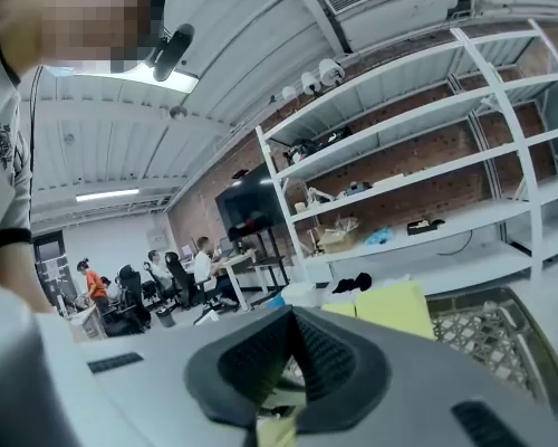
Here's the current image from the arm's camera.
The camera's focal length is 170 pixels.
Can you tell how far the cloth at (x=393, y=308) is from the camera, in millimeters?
345 millimeters
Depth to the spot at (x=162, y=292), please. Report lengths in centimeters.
280.8 centimeters
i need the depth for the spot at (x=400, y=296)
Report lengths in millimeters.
350 millimeters
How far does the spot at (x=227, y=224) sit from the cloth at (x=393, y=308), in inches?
91.5 inches
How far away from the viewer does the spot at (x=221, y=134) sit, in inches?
96.7 inches
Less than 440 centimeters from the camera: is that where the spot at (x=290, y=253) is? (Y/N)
Y
